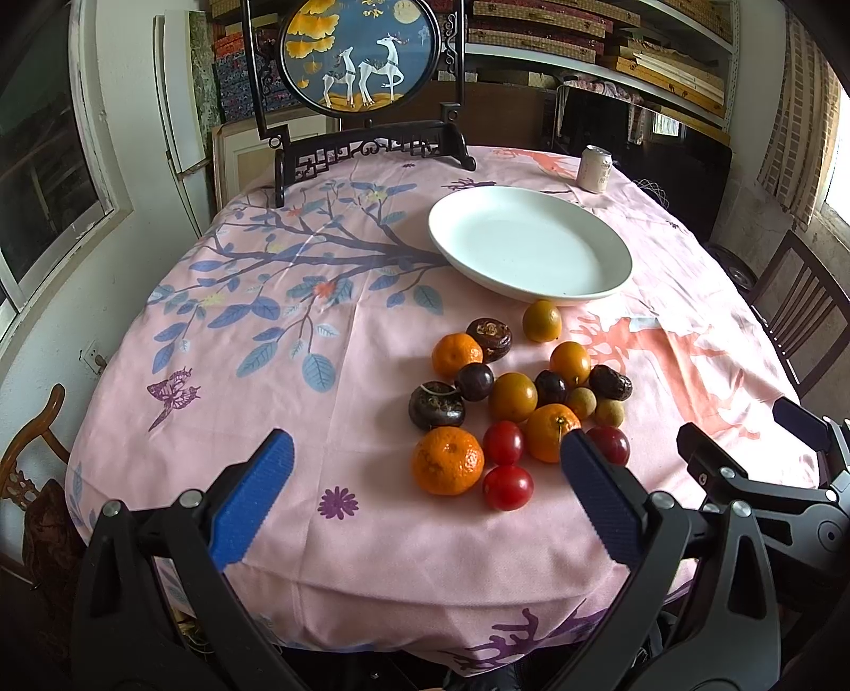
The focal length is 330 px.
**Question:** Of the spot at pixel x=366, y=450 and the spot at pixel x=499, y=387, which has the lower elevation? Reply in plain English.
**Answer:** Of the spot at pixel x=366, y=450 and the spot at pixel x=499, y=387, the spot at pixel x=366, y=450 is lower.

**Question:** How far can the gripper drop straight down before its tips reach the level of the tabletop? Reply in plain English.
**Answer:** The tool tip's height over the tabletop is 9.5 cm.

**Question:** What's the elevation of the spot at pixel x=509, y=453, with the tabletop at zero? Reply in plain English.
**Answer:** The spot at pixel x=509, y=453 is 1.8 cm above the tabletop.

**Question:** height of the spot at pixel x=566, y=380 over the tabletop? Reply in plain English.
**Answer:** Measured up from the tabletop, the spot at pixel x=566, y=380 is at 1.7 cm.

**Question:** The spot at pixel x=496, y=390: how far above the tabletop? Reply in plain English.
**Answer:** Measured up from the tabletop, the spot at pixel x=496, y=390 is at 2.3 cm.

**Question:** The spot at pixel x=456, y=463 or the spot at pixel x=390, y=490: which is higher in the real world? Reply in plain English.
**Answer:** Of the spot at pixel x=456, y=463 and the spot at pixel x=390, y=490, the spot at pixel x=456, y=463 is higher.

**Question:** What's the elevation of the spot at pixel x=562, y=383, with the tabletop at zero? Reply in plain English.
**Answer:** Measured up from the tabletop, the spot at pixel x=562, y=383 is at 2.1 cm.

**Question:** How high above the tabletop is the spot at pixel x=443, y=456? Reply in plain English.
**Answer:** Relative to the tabletop, the height of the spot at pixel x=443, y=456 is 3.0 cm.

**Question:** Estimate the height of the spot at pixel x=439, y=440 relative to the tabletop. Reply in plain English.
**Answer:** Relative to the tabletop, the height of the spot at pixel x=439, y=440 is 2.9 cm.

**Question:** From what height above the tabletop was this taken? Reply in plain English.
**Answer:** The camera is 21.5 cm above the tabletop.

